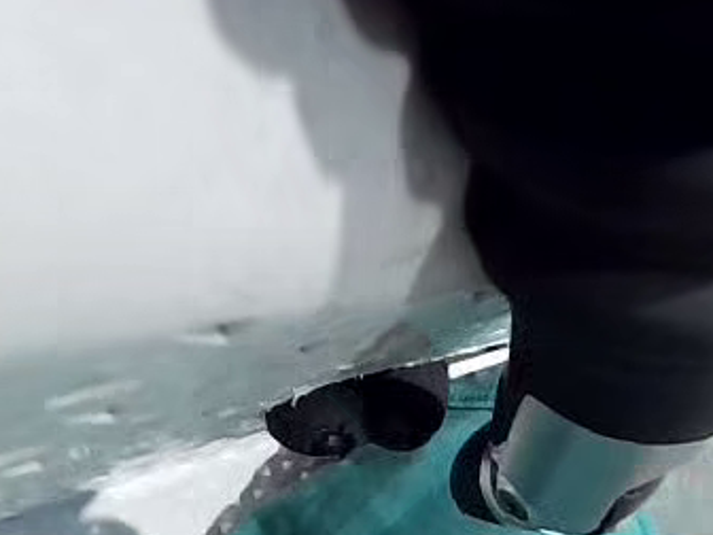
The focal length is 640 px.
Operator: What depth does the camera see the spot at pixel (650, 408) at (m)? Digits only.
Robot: 0.072
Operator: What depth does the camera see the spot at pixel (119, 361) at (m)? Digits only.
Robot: 0.061
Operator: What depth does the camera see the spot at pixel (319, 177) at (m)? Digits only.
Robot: 0.061
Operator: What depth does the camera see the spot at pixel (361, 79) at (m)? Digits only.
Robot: 0.061
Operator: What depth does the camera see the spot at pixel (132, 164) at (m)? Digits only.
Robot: 0.051
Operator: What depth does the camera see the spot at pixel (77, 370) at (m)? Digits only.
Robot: 0.060
